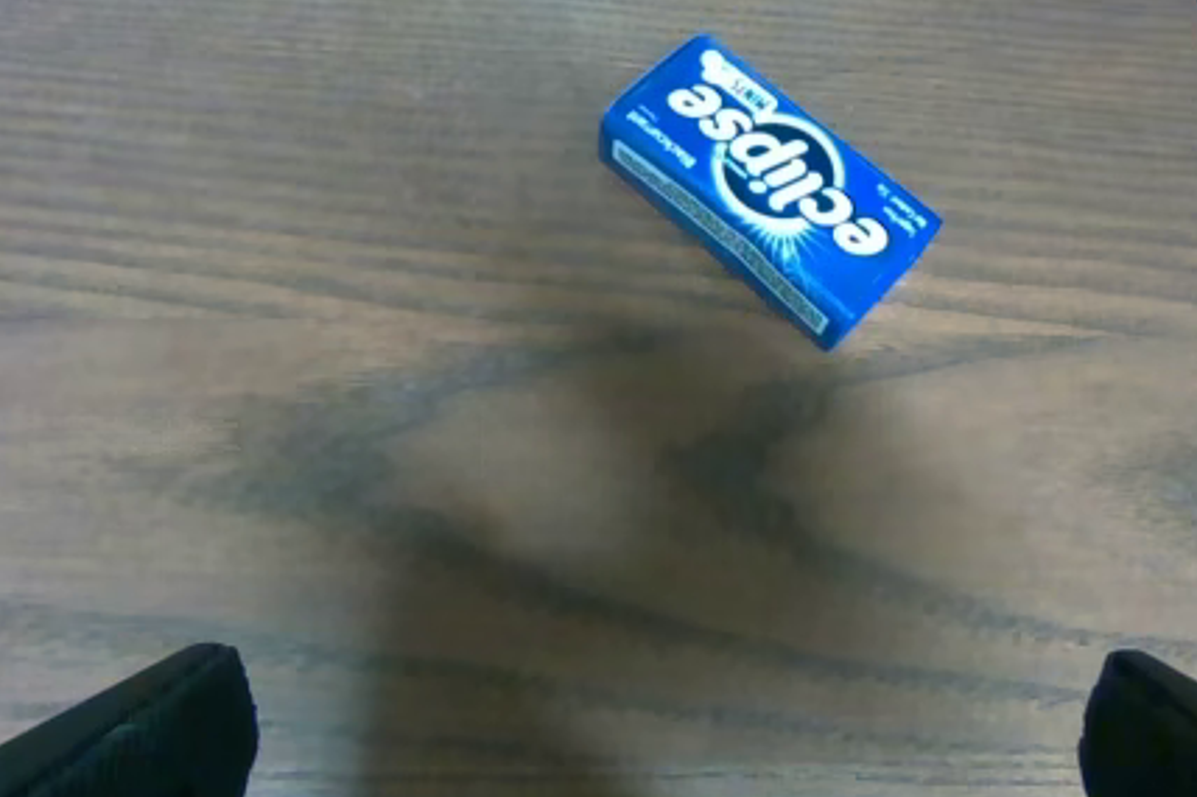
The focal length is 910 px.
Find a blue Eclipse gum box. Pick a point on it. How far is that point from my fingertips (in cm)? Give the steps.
Where the fingertips would meet: at (652, 698), depth ≈ 9.5 cm
Blue Eclipse gum box: at (812, 225), depth ≈ 20.6 cm
Ahead = object depth − fingertip depth = 20.6 − 9.5 = 11.1 cm
Right of the fingertips ≈ 3.5 cm
Down from the fingertips ≈ -6.8 cm
Straight-line distance = √(ahead² + right² + down²) = √(11.1² + 3.5² + (-6.8)²) = 13.5 cm
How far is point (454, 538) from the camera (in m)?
0.20
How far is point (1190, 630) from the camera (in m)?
0.20
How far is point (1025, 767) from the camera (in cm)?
19.0
